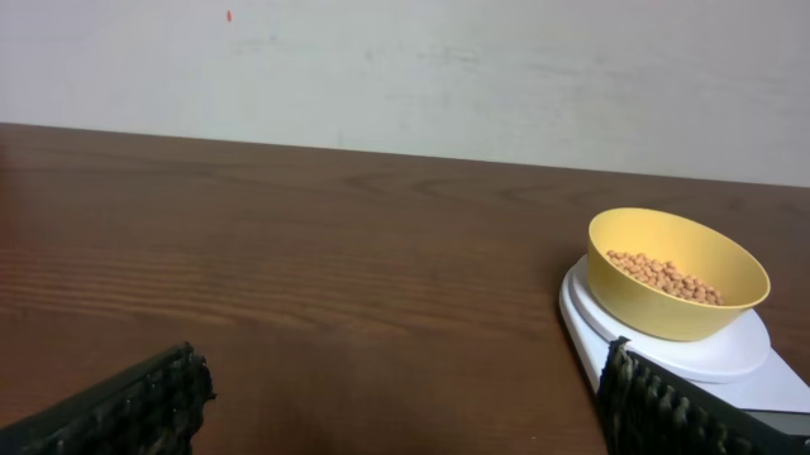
Operator: The scale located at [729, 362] on the left side of the tool?
Robot: no
Operator: Could you work out how far sideways the hand has to go to line up with the yellow bowl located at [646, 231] (centimeters)? A rough figure will do.
Robot: 20 cm to the right
Operator: The scale: how far in front of the fingers, along the direction the hand points (centimeters)? A rough figure will do.
Robot: ~14 cm
